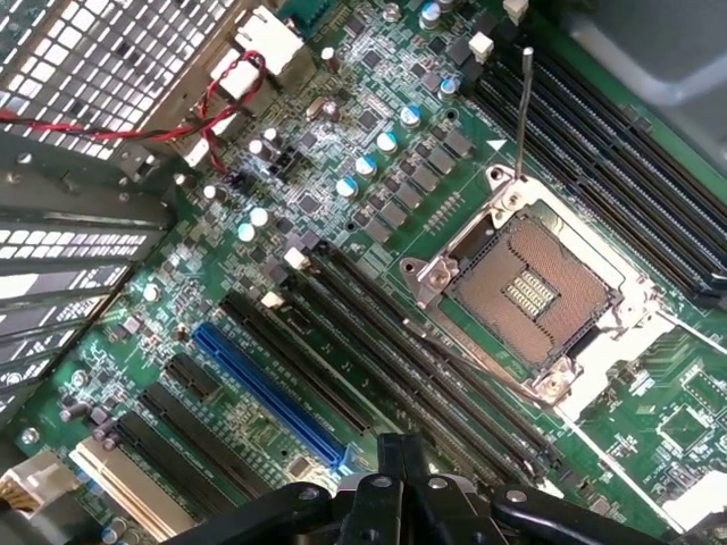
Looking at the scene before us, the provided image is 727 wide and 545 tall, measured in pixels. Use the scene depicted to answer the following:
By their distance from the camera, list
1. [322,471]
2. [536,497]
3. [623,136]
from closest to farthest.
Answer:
1. [536,497]
2. [623,136]
3. [322,471]

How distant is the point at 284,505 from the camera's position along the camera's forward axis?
0.088m

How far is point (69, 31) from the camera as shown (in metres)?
0.122

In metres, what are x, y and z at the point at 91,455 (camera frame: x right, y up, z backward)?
(-0.127, -0.084, -0.208)

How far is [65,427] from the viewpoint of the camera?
8.84 inches

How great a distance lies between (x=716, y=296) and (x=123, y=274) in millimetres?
259

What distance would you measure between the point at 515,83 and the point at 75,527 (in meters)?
0.297

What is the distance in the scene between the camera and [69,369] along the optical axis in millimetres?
223

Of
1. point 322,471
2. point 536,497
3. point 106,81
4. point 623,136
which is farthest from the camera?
point 322,471

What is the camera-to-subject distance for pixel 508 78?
0.191m

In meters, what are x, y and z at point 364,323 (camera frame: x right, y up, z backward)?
(0.001, -0.021, -0.205)

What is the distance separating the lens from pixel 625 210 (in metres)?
0.194

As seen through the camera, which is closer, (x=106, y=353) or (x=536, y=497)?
(x=536, y=497)

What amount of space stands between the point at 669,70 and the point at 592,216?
61mm

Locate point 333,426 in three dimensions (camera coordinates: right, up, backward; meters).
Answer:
(-0.014, -0.071, -0.214)

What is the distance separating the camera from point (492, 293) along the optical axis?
0.200 meters

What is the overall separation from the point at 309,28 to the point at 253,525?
0.640 feet

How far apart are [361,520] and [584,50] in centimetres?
20.3

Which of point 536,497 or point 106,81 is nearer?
point 536,497

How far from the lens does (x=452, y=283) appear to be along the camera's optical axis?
199mm

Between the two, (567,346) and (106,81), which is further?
(567,346)

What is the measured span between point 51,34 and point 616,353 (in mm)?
226

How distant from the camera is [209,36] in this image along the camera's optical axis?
0.553ft
